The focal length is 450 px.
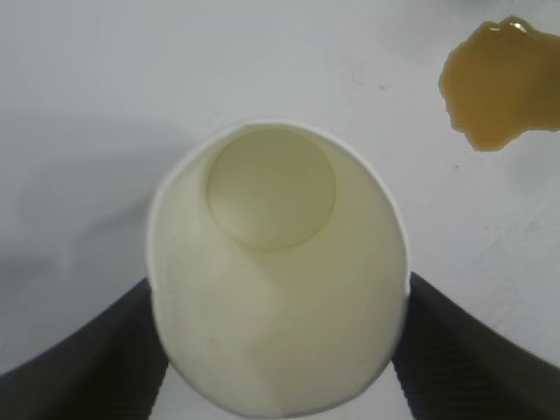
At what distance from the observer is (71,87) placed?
0.261 meters

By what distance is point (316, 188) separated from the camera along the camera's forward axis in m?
0.176

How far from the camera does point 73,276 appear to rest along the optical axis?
278 mm

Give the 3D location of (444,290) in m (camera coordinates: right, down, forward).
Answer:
(0.095, 0.055, 0.273)

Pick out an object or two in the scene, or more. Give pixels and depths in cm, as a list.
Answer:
- stain (503, 83): 25.5 cm
- cup (276, 280): 16.9 cm

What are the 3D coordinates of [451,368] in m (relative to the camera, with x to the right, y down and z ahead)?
(0.031, 0.032, 0.086)

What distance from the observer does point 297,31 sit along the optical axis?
9.96 inches

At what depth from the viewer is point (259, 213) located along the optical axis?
0.588ft

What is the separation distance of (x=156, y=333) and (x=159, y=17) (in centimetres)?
20.2

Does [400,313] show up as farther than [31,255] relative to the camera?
No

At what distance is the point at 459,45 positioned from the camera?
252 millimetres

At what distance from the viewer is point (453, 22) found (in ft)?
0.822

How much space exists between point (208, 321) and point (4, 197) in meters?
0.204

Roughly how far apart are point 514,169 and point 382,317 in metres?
0.177

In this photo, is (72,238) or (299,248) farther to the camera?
(72,238)

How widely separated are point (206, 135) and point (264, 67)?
51 mm

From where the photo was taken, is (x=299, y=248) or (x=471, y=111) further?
(x=471, y=111)

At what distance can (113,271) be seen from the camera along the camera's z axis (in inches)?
10.87
